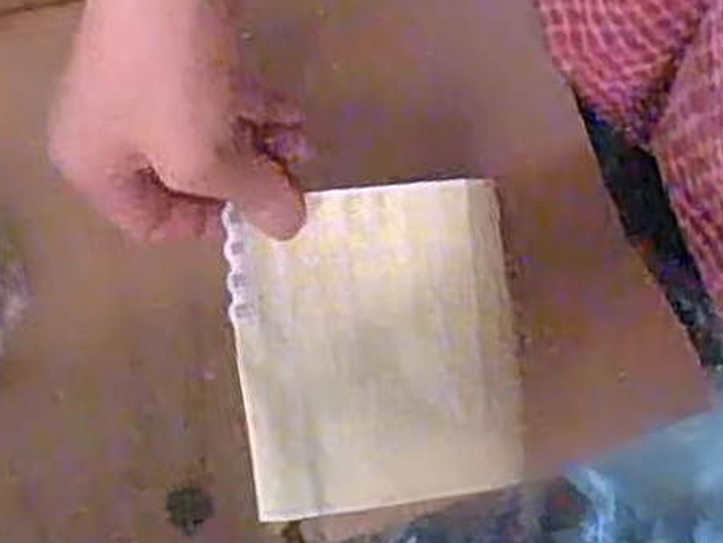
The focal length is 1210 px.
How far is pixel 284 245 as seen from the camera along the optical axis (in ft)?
1.510

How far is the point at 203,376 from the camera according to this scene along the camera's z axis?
2.379ft

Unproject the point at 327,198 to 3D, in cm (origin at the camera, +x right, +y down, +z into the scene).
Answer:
(-1.3, -2.8, 46.4)

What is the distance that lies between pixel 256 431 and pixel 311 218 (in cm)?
8.4

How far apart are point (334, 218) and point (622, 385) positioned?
156 mm

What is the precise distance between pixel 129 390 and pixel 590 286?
318mm

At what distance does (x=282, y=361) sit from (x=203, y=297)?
0.280 meters

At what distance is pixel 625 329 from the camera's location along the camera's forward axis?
529mm

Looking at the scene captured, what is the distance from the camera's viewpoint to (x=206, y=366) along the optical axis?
72.6 centimetres

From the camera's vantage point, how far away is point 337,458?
1.513ft

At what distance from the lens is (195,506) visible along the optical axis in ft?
2.337

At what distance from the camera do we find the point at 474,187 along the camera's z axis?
47.9 centimetres

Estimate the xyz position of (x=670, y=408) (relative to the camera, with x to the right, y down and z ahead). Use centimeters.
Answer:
(13.5, 6.0, 52.5)

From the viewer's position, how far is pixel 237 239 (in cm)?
45.6

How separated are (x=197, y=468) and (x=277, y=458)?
0.272 meters

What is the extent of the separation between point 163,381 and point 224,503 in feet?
0.270

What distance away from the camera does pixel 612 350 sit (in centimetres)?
52.7

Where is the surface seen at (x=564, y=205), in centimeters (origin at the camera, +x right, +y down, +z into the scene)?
(8.8, -2.8, 52.5)
